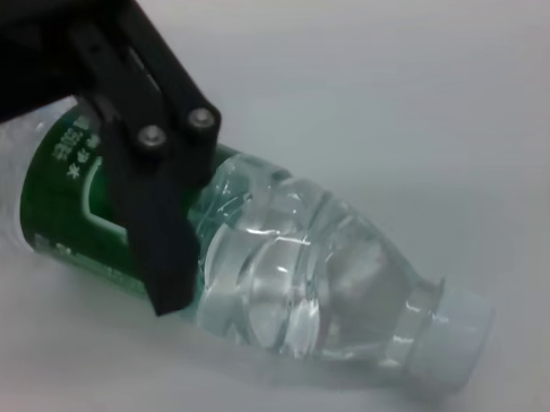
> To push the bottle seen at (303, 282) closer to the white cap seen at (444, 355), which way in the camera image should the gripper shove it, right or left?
right
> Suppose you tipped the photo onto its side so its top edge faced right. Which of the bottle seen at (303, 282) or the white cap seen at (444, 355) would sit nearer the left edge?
the white cap
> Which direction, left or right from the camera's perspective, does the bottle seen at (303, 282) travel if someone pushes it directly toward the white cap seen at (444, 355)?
right
